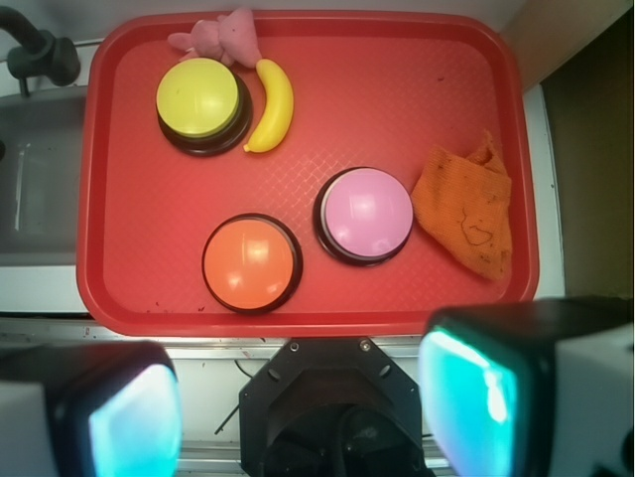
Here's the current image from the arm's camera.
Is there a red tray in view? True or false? True
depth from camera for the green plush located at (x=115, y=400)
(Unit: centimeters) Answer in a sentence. The camera can't see the green plush from here.
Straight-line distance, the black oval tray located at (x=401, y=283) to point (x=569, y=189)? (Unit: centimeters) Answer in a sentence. This photo doesn't show any black oval tray.
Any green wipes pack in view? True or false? False
